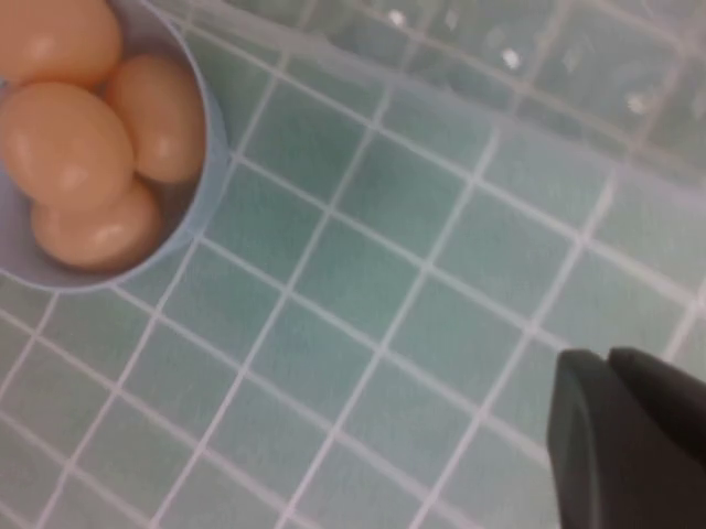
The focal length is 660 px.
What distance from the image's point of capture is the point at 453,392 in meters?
0.276

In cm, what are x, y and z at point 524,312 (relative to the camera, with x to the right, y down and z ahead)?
(7.3, 1.6, 26.9)

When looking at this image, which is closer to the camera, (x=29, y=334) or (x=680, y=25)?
(x=680, y=25)

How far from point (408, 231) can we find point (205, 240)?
0.304 ft

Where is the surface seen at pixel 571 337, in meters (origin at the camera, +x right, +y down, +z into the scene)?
(0.090, 0.026, 0.265)

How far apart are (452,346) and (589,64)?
124mm

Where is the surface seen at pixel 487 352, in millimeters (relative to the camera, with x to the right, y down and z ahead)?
(58, 33, 273)

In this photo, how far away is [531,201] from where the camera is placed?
0.268 m

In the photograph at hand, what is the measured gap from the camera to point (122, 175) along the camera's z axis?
0.875ft

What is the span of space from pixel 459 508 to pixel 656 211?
142 mm

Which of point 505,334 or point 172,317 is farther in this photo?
point 172,317

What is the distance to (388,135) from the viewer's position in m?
0.282

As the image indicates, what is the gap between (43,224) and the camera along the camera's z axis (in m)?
0.275

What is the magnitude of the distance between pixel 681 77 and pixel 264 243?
0.178 m

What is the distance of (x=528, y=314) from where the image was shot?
26.9cm

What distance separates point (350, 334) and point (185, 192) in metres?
0.095

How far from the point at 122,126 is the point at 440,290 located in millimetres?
144

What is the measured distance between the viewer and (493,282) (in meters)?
0.272

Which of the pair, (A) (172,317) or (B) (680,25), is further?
(A) (172,317)

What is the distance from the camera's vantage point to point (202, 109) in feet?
0.892

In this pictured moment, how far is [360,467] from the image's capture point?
0.284 m
